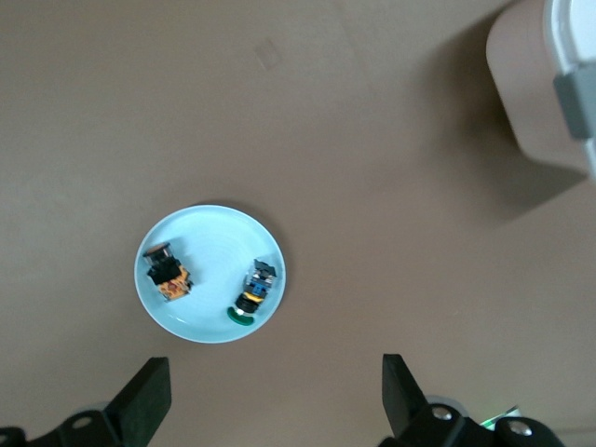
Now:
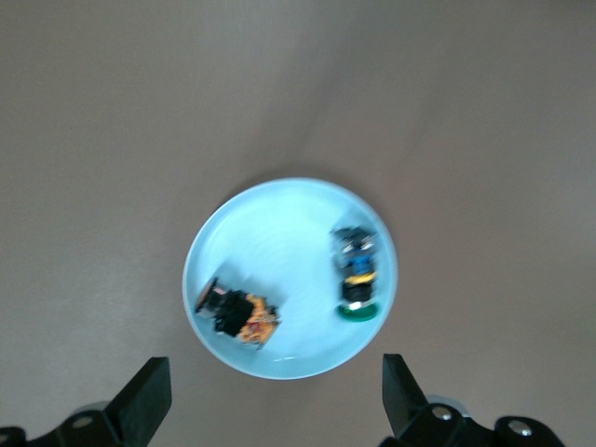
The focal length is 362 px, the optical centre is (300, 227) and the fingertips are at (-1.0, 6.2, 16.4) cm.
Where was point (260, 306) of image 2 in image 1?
[183, 276]
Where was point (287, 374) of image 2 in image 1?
[173, 330]
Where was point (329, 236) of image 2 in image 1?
[252, 261]
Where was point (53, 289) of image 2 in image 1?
[63, 186]
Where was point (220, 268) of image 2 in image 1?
[174, 239]
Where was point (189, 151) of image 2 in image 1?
[202, 162]
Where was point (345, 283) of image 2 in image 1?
[242, 294]
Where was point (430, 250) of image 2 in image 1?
[306, 307]
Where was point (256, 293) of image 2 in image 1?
[186, 268]
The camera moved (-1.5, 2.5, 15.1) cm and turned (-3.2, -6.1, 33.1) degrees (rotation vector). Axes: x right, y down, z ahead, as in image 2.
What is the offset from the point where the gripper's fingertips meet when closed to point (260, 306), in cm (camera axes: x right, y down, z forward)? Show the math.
Match in image 1: (183, 276)
Lens distortion: small
Corrected for the turn = (183, 276) rotated by (3.2, 6.1, -33.1) degrees = (261, 299)
Parallax in y = 299 - 306 = -7 px, too small to triangulate
Depth by eye ≈ 31.8 cm
Right of the camera = (x - centre x) × depth / focal length = (260 - 300) × 31.8 / 362 = -3.5 cm
Down from the camera = (y - centre y) × depth / focal length = (306 - 227) × 31.8 / 362 = 6.9 cm
From the fingertips = (right, down, depth) - fingertips = (-3.5, 6.9, 31.8) - (-1.0, 6.2, 16.4) = (-2.5, 0.7, 15.4) cm
Would closing now pinch that exact spot? no
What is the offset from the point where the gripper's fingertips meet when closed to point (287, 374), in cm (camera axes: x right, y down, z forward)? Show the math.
Match in image 1: (173, 330)
Lens distortion: small
Corrected for the turn = (173, 330) rotated by (3.2, 6.1, -33.1) degrees = (282, 347)
Parallax in y = 347 - 374 = -27 px
Pixels from centre = 347 - 227 = 120 px
Depth = (focal length × move down - pixels from centre × move ahead) / parallax = (362 × 2.5 - 120 × 15.1) / (-27) = (905 - 1812) / (-27) = -907 / (-27) = 33.6 cm
Right of the camera = (x - centre x) × depth / focal length = (287 - 300) × 33.6 / 362 = -1.2 cm
Down from the camera = (y - centre y) × depth / focal length = (374 - 227) × 33.6 / 362 = 13.6 cm
From the fingertips = (right, down, depth) - fingertips = (-1.2, 13.6, 33.6) - (-1.0, 6.2, 16.4) = (-0.2, 7.4, 17.2) cm
Would closing now pinch that exact spot? no
